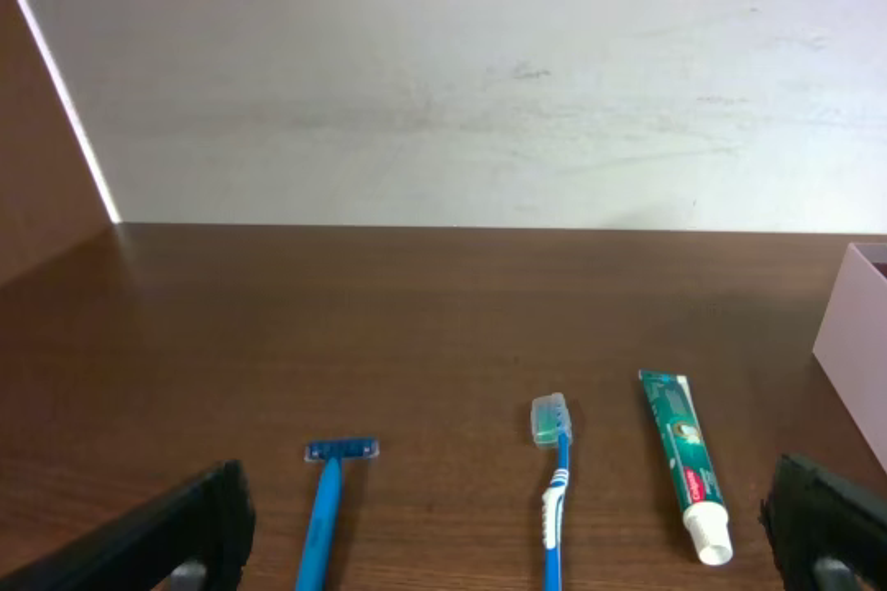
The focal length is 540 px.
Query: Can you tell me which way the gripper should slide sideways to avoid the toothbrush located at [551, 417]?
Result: Left.
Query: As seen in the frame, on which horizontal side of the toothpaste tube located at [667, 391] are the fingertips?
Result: Left.
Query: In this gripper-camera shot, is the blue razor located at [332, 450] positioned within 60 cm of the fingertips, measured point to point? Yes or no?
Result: Yes.
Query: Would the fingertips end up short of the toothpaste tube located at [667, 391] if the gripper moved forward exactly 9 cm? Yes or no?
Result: Yes.
